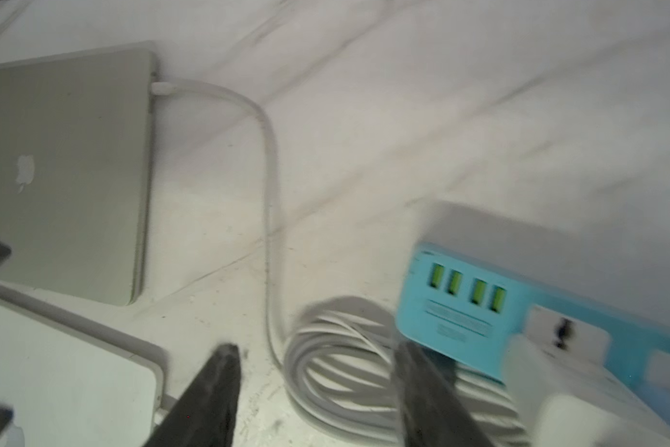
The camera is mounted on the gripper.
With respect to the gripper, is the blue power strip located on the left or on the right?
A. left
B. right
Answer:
B
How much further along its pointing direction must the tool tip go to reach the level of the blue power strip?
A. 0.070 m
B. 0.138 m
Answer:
A
